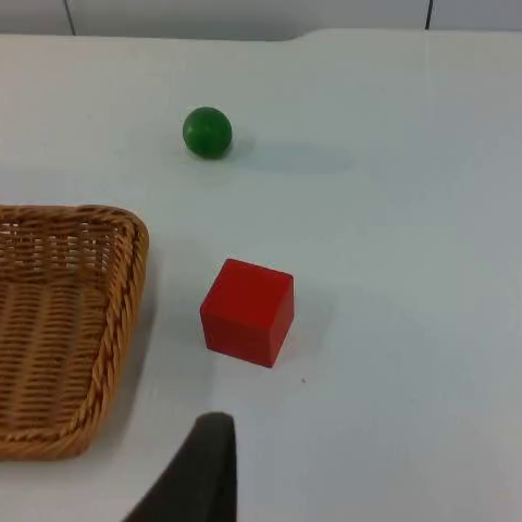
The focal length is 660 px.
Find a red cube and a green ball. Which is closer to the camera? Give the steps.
Red cube: at (247, 310), depth ≈ 42.8 cm
Green ball: at (206, 125), depth ≈ 57.6 cm
Compare the depths: 42.8 < 57.6
Closer: red cube
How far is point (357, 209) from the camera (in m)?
0.553
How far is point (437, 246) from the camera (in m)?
0.523
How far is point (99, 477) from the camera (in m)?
0.411
